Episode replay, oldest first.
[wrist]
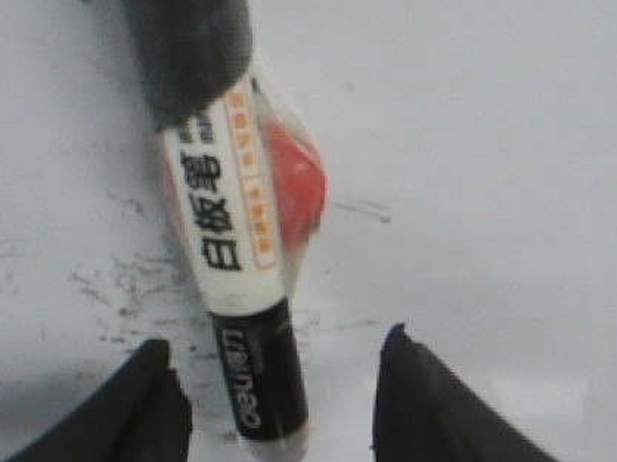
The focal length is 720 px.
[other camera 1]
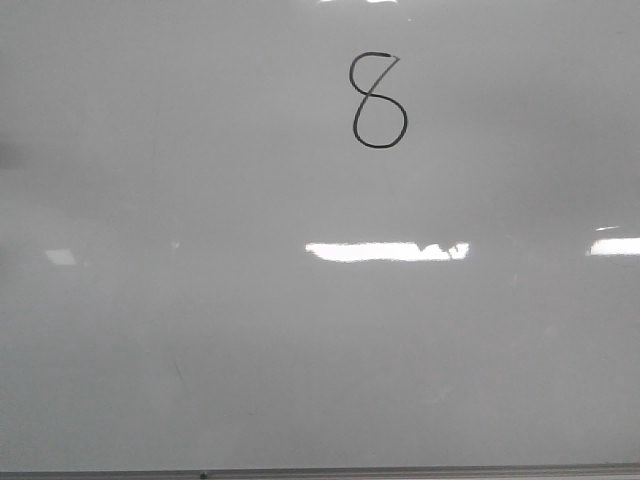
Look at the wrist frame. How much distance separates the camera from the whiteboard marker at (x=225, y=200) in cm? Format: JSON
{"estimate_cm": 11.6}
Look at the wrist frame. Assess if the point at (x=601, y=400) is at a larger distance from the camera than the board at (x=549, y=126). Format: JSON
{"estimate": true}
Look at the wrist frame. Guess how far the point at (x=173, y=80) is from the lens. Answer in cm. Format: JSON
{"estimate_cm": 10.8}
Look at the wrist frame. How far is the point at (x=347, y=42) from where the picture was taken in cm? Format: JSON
{"estimate_cm": 13.3}
